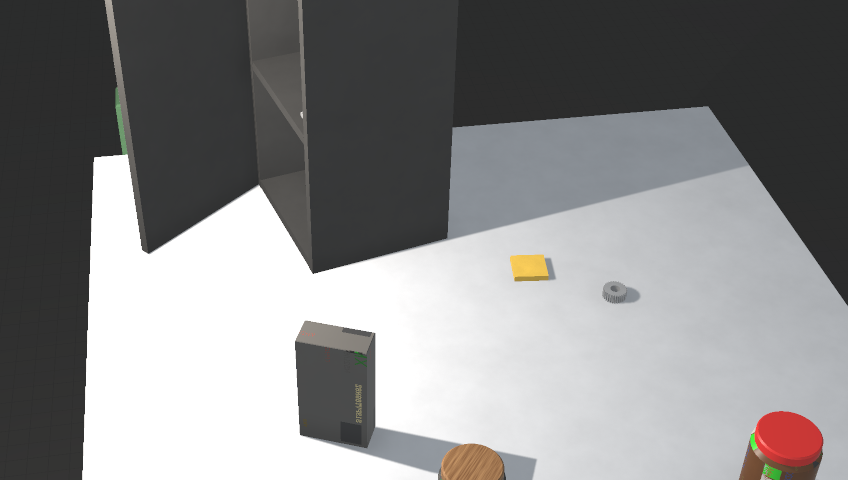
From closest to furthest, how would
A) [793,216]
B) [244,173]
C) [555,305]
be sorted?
[555,305] < [244,173] < [793,216]

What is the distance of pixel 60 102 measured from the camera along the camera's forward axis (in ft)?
12.316

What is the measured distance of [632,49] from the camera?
13.467 feet

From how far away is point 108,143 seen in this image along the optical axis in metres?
3.584

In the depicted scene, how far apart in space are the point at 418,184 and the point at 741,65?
2547 millimetres

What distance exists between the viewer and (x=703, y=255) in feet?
6.046

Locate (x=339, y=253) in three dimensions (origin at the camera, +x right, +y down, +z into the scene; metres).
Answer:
(-0.123, 0.020, 1.784)

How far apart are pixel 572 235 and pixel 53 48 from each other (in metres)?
2.652

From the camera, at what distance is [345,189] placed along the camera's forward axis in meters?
1.720

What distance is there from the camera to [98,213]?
1.888m

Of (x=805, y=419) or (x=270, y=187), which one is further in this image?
(x=270, y=187)

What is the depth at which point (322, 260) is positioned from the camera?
1778 millimetres

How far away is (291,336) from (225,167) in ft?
1.089

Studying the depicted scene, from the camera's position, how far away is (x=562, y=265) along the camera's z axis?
1.816m

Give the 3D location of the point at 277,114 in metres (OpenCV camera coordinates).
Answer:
(-0.225, -0.193, 1.884)

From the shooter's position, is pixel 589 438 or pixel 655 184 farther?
pixel 655 184

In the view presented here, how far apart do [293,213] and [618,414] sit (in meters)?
0.600
